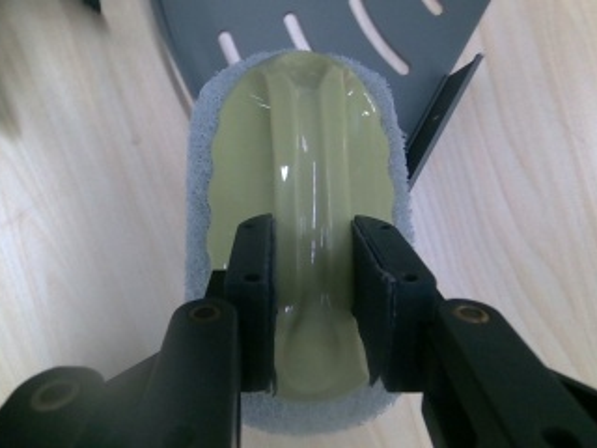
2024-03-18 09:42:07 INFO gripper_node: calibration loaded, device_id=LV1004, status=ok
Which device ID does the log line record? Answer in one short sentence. The log line records the device ID LV1004.
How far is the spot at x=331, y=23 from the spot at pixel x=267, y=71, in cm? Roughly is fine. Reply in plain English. Measured in 3D, the distance from the spot at x=331, y=23 to the spot at pixel x=267, y=71 is 16 centimeters.
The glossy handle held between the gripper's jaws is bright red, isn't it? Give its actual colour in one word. Green
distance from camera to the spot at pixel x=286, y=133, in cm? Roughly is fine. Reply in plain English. Relative to the camera, the spot at pixel x=286, y=133 sits at a depth of 10 centimeters.
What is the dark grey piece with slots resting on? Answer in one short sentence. It is resting on a pale wood-grain surface.
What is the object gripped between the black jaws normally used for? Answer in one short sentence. It is normally used for scrubbing and cleaning surfaces.
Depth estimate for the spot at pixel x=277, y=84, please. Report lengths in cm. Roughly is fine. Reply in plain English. The photo places the spot at pixel x=277, y=84 at a depth of 10 centimeters.
